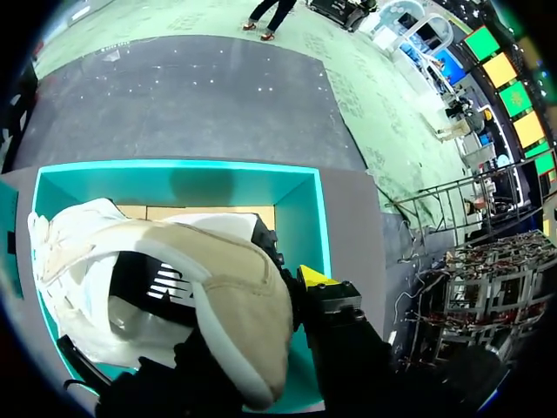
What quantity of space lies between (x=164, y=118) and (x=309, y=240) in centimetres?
132.1

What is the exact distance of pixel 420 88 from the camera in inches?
130.40

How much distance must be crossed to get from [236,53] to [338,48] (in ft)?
6.547

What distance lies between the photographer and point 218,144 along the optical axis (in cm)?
110.9

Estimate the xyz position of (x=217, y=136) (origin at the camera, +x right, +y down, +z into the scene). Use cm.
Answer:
(-43.3, -42.5, 111.9)

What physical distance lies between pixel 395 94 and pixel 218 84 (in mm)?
3044

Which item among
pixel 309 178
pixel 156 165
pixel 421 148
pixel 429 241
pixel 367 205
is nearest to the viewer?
pixel 156 165

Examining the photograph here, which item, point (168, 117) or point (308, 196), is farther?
point (168, 117)

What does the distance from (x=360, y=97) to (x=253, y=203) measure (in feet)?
7.536

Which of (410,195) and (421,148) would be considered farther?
(421,148)

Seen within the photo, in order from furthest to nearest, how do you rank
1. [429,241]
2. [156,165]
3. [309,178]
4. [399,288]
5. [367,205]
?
[429,241] → [399,288] → [367,205] → [309,178] → [156,165]

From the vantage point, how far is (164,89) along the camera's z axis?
104.6 cm

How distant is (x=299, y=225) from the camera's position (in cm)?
21.9

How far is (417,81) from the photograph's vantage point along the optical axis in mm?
3281

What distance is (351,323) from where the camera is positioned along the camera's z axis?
6.2 centimetres

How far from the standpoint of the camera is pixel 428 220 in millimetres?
1819

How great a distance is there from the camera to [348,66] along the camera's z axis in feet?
6.852

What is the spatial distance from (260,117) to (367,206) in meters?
1.135

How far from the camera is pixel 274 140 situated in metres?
1.265

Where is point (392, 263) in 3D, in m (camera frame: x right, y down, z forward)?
(1.010, 0.580, 1.417)

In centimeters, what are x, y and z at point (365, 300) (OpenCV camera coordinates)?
(18.7, 22.5, 33.9)

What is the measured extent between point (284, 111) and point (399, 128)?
5.882 ft

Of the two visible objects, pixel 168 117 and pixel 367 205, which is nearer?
pixel 367 205
